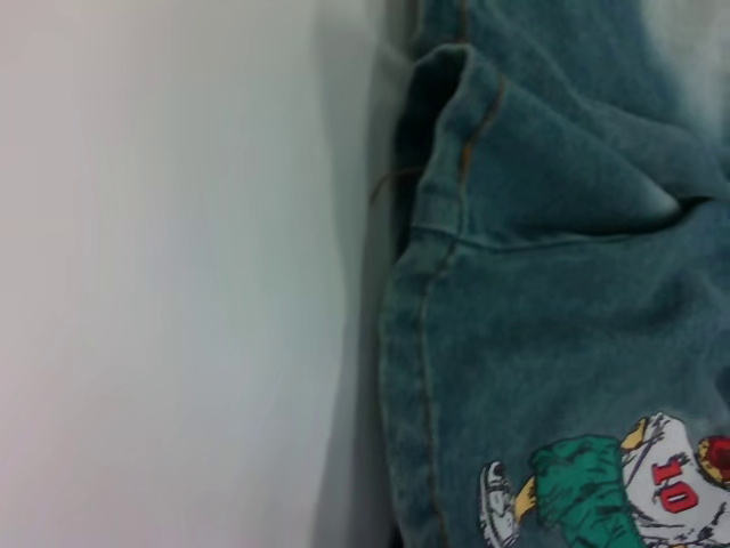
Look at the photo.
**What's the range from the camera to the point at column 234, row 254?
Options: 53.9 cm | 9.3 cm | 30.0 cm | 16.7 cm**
16.7 cm

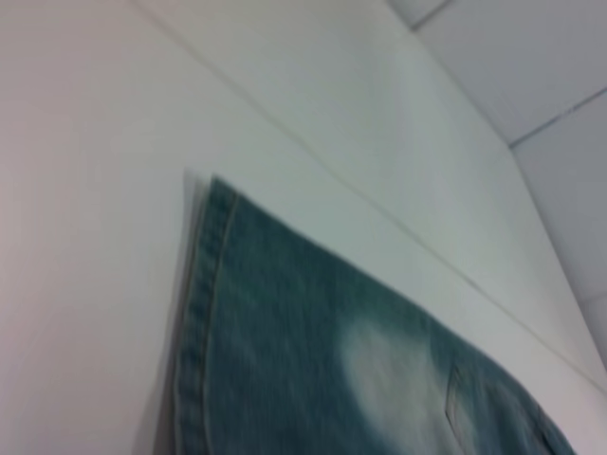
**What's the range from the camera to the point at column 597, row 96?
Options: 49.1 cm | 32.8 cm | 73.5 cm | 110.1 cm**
110.1 cm

